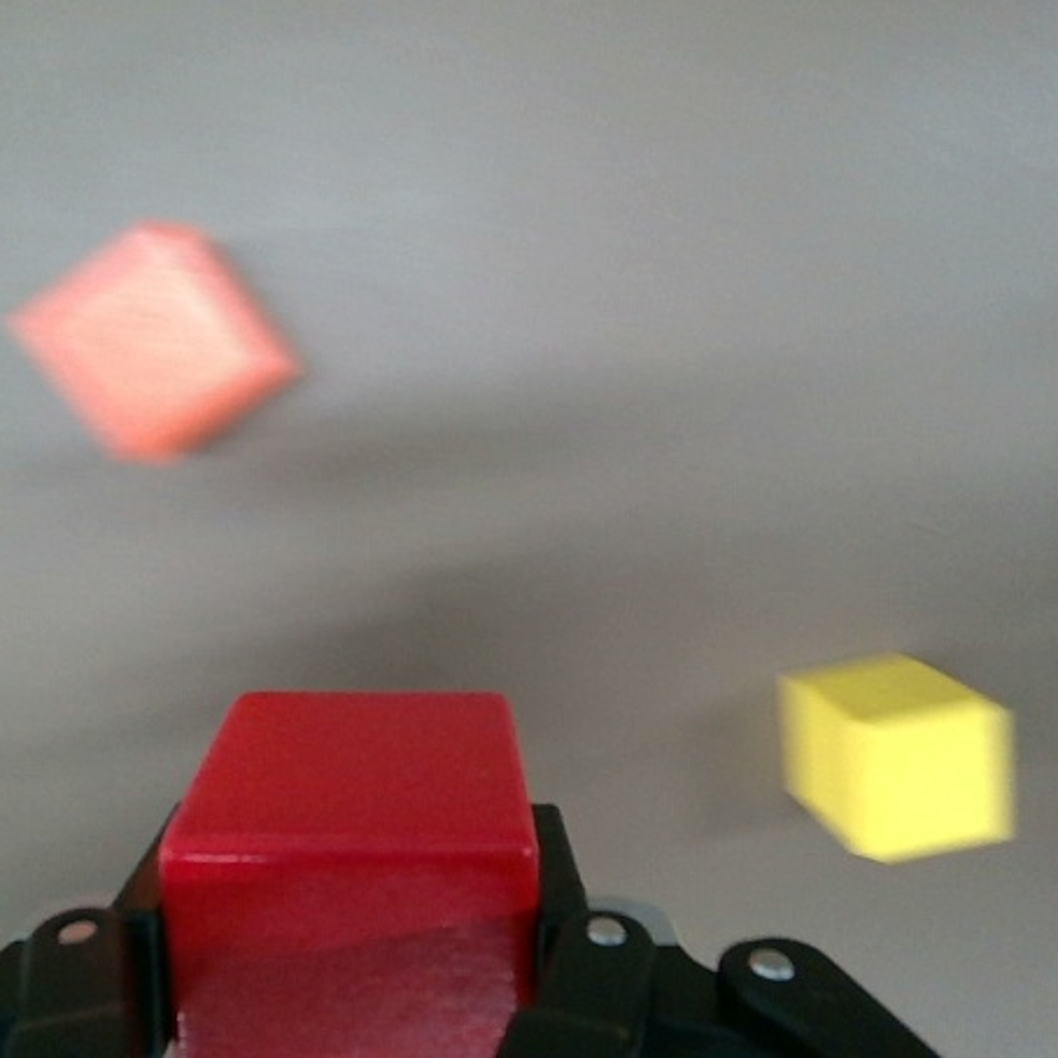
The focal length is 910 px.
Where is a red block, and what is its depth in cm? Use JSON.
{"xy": [350, 849], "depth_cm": 11.7}
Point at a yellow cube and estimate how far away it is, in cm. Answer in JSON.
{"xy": [898, 753], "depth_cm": 29.8}
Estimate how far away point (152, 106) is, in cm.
28.2
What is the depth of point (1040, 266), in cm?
32.2
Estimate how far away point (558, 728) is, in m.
0.34
